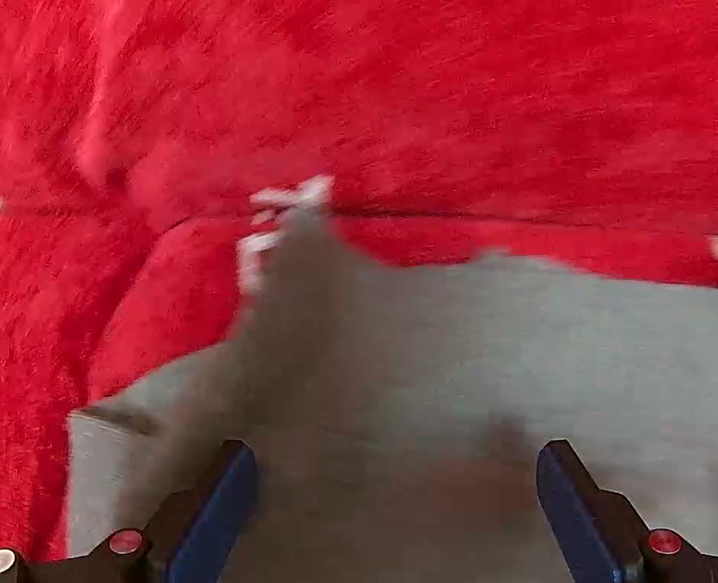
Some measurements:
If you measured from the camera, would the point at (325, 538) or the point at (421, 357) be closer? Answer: The point at (325, 538)
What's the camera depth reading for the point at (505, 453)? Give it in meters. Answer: 0.133 m
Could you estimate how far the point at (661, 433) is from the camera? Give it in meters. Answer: 0.131 m
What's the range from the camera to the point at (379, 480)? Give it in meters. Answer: 0.132 m
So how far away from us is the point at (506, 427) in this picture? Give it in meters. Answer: 0.136 m
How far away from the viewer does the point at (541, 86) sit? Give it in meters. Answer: 0.117 m
